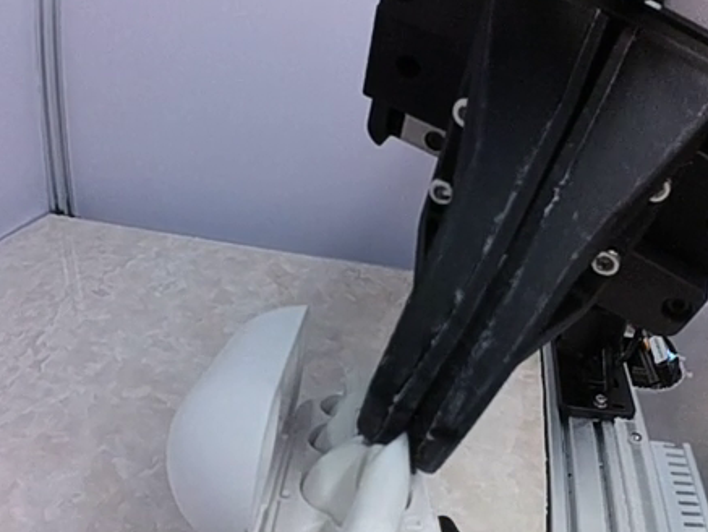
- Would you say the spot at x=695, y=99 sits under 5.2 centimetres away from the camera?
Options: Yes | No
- No
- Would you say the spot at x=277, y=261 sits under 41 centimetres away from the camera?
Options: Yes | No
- No
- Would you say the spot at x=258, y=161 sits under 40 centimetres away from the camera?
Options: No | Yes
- No
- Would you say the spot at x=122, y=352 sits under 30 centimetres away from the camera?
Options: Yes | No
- No
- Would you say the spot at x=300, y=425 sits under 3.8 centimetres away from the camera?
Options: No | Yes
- No
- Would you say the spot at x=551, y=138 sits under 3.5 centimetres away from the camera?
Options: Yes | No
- No
